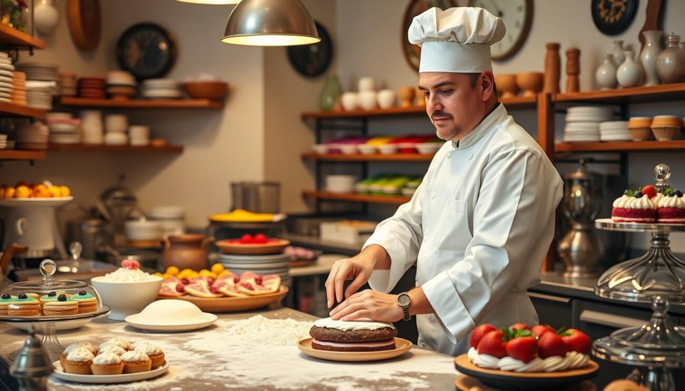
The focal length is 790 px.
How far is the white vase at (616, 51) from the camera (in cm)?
399.4
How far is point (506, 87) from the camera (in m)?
4.42
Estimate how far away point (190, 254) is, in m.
3.38
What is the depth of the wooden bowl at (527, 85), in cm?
432.8
